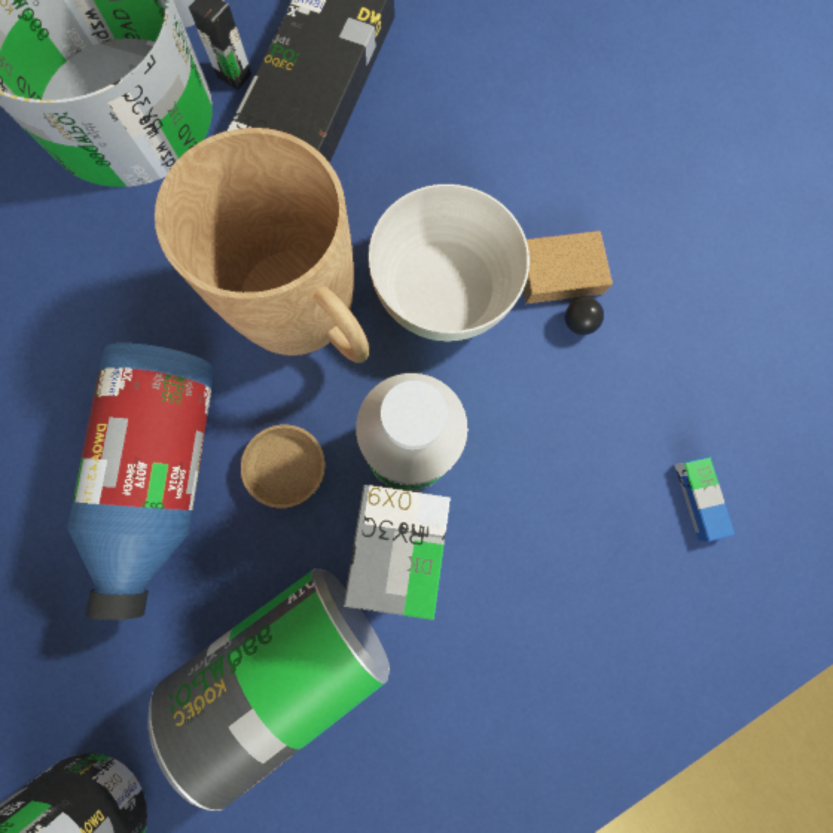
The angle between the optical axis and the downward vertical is 11°.
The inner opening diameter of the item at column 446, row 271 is 101 mm.
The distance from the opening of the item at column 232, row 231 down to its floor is 110 mm.
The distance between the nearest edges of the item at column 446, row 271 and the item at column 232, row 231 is 10 mm.
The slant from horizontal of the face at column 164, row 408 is 37°.
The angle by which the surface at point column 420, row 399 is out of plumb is 90°.
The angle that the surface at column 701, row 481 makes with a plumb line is 90°.
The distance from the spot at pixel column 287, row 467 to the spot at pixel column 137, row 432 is 94 mm.
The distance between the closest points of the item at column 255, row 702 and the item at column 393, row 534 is 11 mm.
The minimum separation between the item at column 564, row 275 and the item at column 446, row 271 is 10 mm.
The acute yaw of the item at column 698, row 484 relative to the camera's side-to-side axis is 77°.
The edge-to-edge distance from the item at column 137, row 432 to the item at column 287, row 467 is 25 mm.
